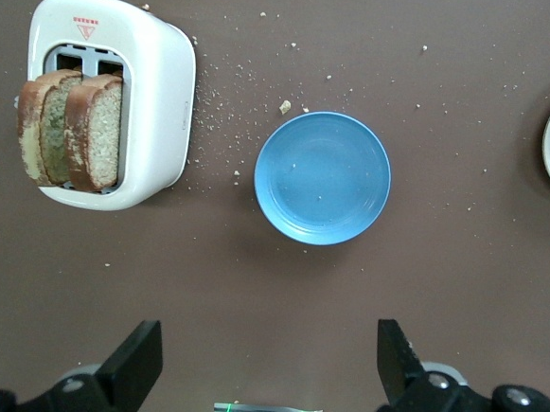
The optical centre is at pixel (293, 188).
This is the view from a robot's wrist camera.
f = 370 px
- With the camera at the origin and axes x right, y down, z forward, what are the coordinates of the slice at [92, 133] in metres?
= -0.177, -0.049, 0.320
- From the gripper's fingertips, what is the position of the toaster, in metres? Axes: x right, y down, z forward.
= -0.183, -0.214, 0.191
